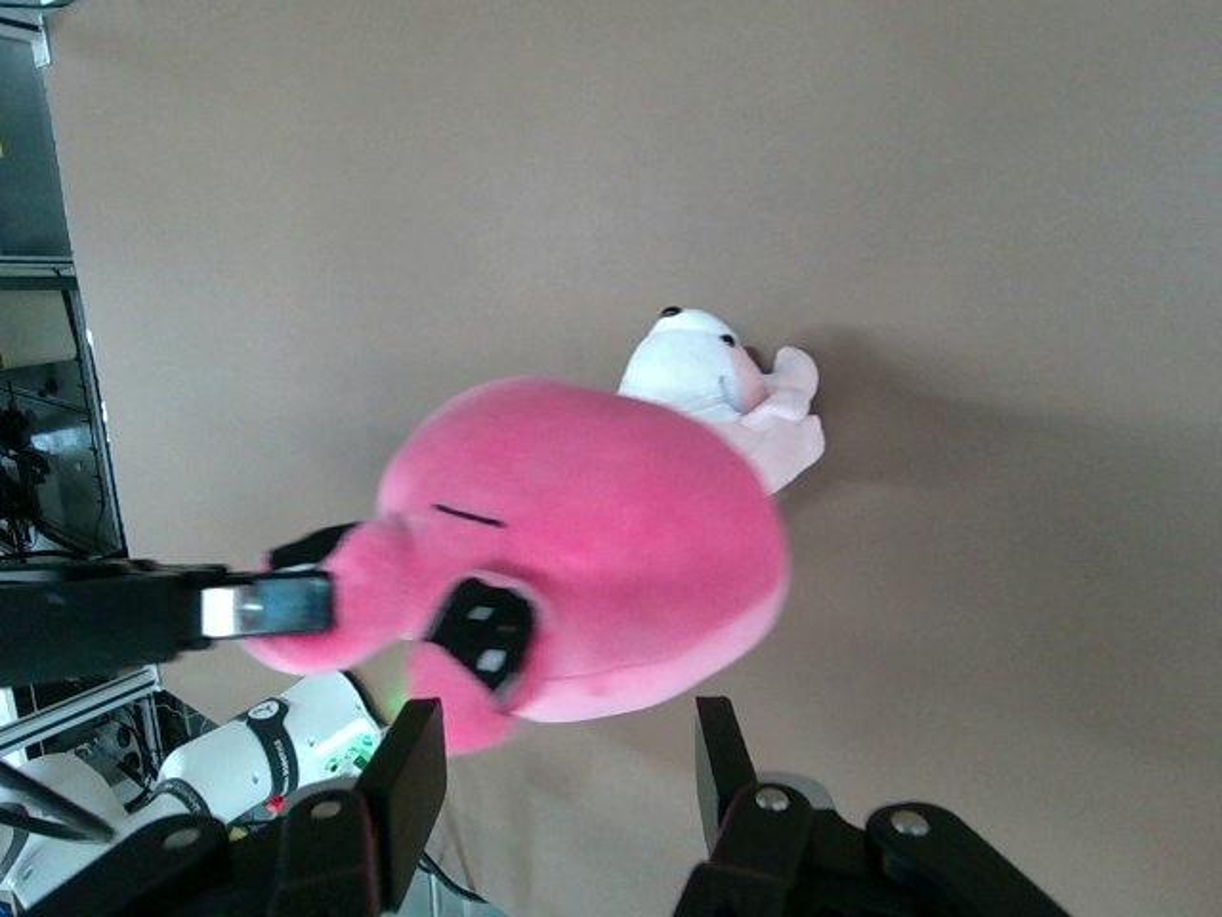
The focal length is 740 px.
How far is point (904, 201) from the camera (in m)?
0.522
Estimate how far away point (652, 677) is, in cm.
25.2
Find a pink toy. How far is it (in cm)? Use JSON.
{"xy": [579, 554], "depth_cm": 24.9}
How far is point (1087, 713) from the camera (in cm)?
52.3
